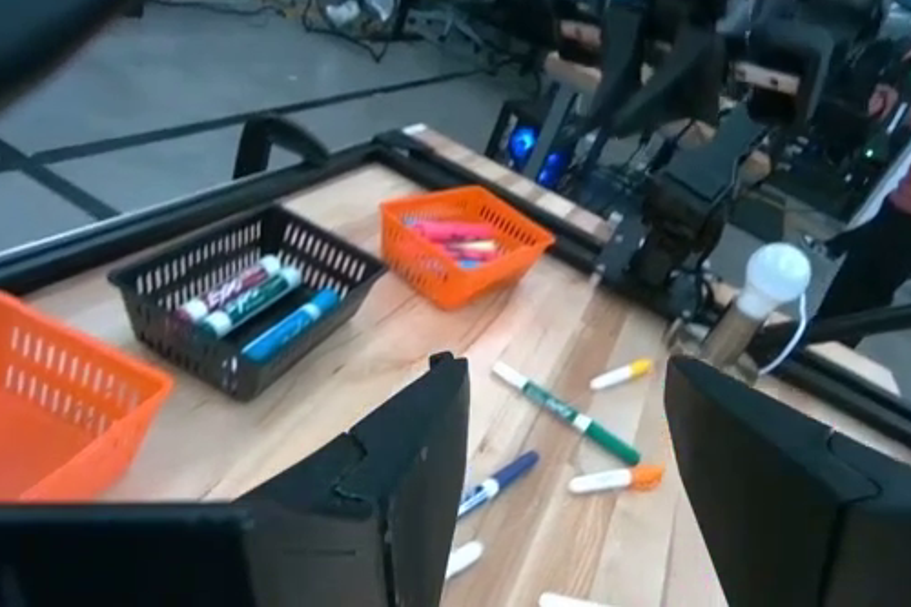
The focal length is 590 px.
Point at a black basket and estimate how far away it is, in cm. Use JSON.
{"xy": [174, 276], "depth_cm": 39.0}
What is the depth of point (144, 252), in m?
0.45
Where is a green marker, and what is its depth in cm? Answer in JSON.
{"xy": [602, 436], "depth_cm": 46.2}
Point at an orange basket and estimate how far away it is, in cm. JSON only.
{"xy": [48, 400], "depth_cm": 31.0}
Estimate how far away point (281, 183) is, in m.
0.58
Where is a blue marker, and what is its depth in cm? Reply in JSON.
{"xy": [512, 471], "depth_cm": 39.6}
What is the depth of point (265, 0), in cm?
428.1
